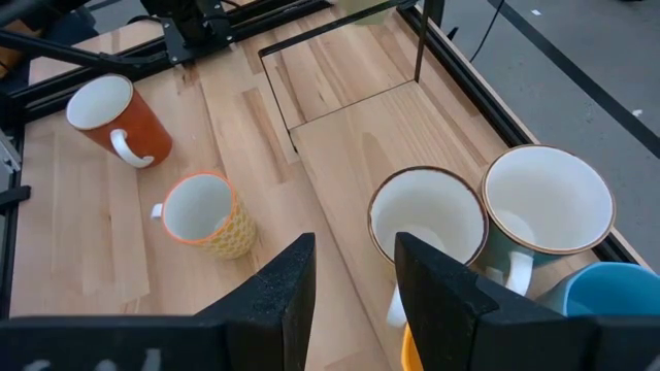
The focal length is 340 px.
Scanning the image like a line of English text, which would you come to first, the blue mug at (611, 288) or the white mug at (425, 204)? The white mug
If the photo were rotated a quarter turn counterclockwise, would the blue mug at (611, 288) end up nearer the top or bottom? Top
